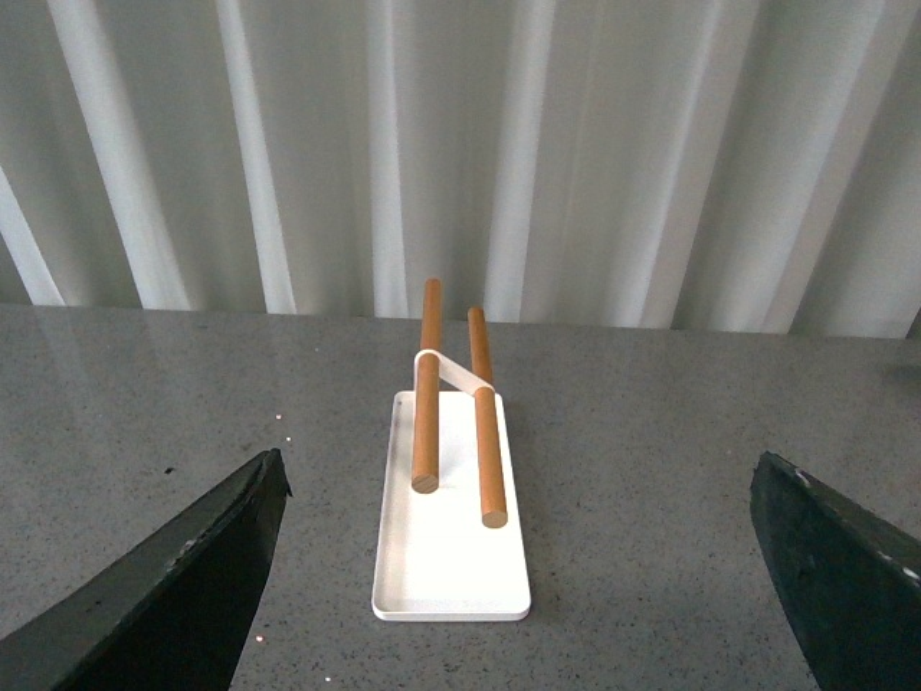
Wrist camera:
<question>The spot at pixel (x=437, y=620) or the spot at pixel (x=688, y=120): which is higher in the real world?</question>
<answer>the spot at pixel (x=688, y=120)</answer>
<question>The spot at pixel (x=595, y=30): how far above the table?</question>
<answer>337 millimetres</answer>
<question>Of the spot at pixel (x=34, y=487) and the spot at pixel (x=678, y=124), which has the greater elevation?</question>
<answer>the spot at pixel (x=678, y=124)</answer>
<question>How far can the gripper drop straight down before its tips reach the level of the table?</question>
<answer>276 millimetres</answer>
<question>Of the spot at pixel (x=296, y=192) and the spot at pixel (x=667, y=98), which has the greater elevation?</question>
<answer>the spot at pixel (x=667, y=98)</answer>
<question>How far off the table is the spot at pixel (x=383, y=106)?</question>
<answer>259 millimetres</answer>
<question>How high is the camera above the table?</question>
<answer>346 millimetres</answer>
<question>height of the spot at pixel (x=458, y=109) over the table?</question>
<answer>256 millimetres</answer>
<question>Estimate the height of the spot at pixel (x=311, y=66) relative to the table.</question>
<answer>292 millimetres</answer>
